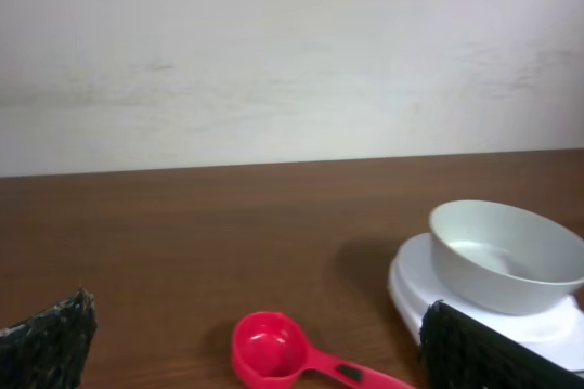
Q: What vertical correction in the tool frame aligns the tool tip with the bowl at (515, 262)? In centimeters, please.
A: Down by 13.0 cm
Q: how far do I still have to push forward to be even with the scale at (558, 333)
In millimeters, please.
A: 129 mm
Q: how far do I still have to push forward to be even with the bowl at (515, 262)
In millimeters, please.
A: 197 mm
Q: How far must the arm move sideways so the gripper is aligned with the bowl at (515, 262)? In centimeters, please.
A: Right by 23.7 cm
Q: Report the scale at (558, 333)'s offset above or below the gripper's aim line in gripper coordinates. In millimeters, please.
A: Down by 147 mm
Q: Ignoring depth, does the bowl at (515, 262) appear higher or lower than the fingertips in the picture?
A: Higher
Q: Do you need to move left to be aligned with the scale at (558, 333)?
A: No
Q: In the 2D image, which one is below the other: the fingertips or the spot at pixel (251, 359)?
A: The spot at pixel (251, 359)
